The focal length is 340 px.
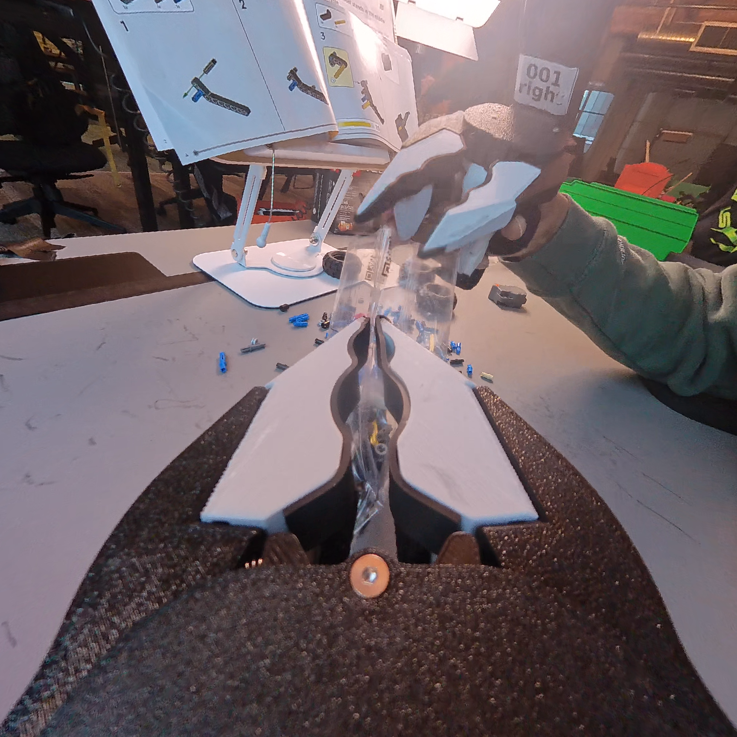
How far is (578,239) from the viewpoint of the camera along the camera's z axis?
299mm

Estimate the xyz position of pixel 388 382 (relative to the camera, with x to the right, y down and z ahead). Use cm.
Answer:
(0.6, 0.4, 10.7)

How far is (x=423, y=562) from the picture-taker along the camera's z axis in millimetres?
204

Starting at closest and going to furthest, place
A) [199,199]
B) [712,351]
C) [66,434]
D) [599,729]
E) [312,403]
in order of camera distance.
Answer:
1. [599,729]
2. [312,403]
3. [66,434]
4. [712,351]
5. [199,199]

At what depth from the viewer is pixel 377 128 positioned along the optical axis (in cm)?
39.3

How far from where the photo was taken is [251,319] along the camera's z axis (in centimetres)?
37.4

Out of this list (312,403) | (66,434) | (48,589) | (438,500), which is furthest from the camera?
(66,434)

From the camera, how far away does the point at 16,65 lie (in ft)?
4.919

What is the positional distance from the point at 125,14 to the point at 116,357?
0.248 meters

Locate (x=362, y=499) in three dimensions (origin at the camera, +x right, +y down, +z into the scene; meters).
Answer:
(-0.003, 0.070, 0.189)

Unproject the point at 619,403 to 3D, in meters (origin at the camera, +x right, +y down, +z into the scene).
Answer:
(0.276, 0.036, 0.370)

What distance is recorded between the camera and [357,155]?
0.396 meters

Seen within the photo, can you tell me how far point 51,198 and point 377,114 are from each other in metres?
2.145

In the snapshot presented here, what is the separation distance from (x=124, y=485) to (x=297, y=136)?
0.312 m

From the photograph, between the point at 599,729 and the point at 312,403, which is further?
the point at 312,403

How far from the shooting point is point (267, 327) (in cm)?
36.8

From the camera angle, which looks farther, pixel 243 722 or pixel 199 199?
pixel 199 199

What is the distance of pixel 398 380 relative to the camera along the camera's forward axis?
0.334 feet

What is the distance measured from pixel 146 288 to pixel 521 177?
38.4 cm

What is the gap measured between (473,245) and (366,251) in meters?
0.077

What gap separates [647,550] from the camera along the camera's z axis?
0.235 meters
